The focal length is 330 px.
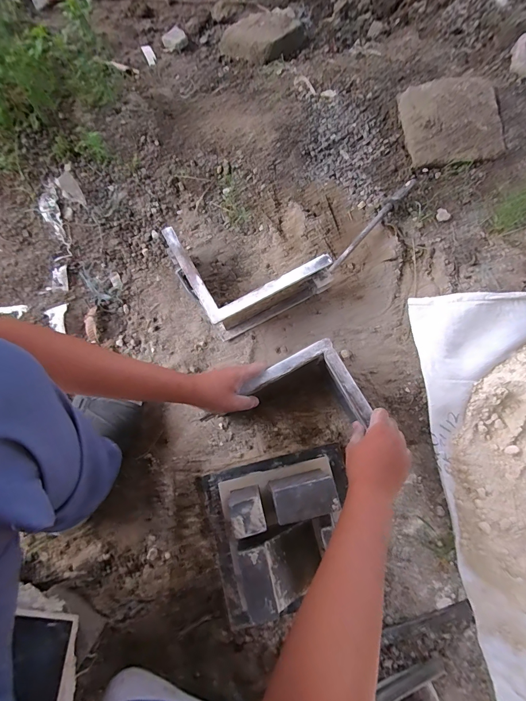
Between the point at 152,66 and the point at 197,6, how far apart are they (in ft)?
1.241

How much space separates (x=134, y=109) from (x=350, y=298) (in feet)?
2.158

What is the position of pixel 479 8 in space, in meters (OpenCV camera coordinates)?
(0.597, -0.943, 0.897)

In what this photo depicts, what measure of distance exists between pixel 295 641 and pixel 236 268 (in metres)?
0.608

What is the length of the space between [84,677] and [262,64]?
1.516 metres

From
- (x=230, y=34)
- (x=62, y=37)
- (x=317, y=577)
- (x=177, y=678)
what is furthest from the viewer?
(x=230, y=34)

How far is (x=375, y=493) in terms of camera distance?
1.337 feet

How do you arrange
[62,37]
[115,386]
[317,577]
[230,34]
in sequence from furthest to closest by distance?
[230,34]
[62,37]
[115,386]
[317,577]

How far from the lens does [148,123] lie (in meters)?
0.734

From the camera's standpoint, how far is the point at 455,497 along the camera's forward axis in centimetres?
58.9

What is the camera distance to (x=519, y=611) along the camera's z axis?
1.749 feet

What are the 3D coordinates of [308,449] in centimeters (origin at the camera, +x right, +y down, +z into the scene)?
(8.5, 18.5, 60.8)

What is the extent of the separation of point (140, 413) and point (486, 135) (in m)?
0.929

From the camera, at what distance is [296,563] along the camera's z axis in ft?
1.639

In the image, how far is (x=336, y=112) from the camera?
31.62 inches

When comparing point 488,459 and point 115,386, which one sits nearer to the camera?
point 115,386

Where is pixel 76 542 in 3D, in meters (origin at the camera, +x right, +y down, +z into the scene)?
(-0.320, 0.330, 0.558)

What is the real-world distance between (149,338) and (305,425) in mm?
364

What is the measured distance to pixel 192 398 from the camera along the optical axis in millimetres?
490

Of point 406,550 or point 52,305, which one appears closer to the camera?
point 406,550

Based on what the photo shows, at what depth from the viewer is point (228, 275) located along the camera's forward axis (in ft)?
2.302

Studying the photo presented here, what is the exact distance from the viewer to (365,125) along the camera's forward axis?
783mm

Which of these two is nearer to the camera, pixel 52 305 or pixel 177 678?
pixel 177 678
